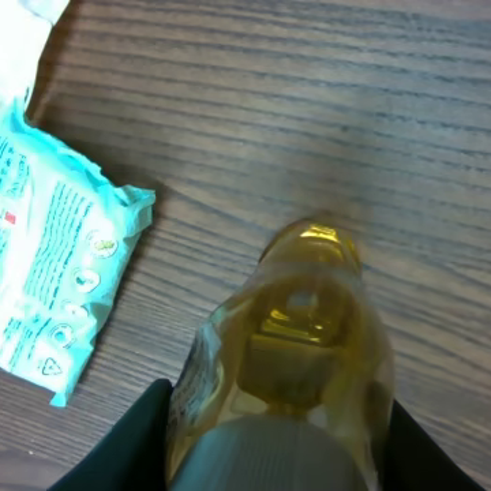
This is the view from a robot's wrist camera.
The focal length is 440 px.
Is the teal packet left or right of the gripper, and by how much? left by 94 mm
How far in front of the end effector tip, along its axis, is the teal packet? 95 mm
What's the hand-relative offset to the bottle? right by 1 mm, up by 16 mm, back by 12 mm
